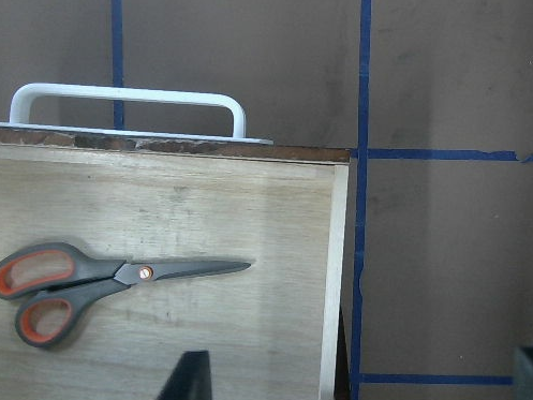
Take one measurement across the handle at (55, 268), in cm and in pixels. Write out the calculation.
True size ~ 3.2 cm
Opposite edges: (50, 242), (59, 283)
Size in the image = sqrt((59 - 50)**2 + (283 - 242)**2) = 42 px
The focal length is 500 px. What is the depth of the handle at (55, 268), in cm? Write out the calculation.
Distance from the camera = focal length * true size / size in the image = 500 * 3.2 / 42 = 38.1 cm
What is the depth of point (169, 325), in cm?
39.3
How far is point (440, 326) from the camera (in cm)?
52.3
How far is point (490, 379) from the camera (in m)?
0.53
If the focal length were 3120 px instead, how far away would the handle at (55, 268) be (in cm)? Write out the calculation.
Distance from the camera = focal length * true size / size in the image = 3120 * 3.2 / 42 = 237.7 cm
